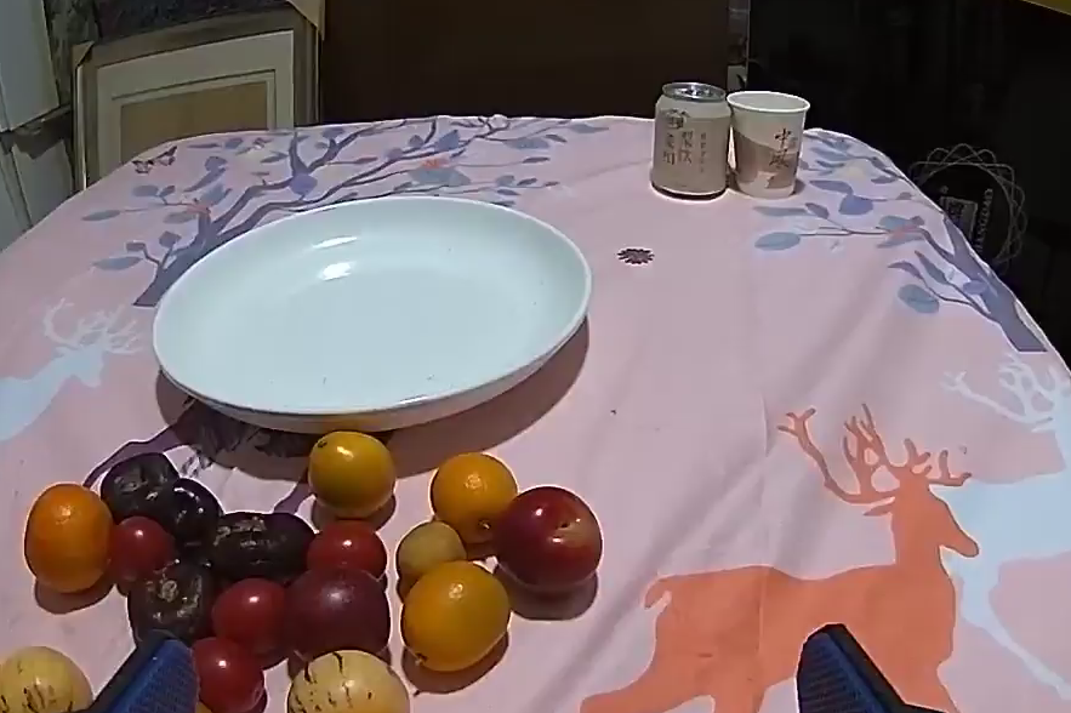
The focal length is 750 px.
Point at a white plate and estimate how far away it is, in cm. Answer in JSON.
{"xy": [386, 313], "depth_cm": 45.4}
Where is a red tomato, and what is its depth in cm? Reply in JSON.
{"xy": [346, 542], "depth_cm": 28.3}
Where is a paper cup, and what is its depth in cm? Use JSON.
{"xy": [770, 121], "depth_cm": 55.8}
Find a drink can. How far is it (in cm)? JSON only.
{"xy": [689, 121], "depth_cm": 56.3}
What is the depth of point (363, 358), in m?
0.417
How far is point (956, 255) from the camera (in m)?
0.494
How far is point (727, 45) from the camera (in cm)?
129.3
